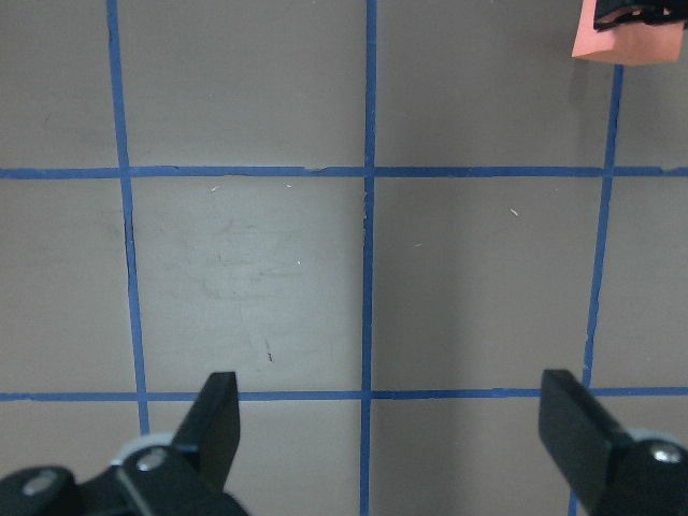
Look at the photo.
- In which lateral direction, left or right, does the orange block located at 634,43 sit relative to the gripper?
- Right.
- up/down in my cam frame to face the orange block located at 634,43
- Up.
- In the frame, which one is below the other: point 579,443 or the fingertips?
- Point 579,443.
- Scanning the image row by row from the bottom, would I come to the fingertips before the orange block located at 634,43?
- Yes.
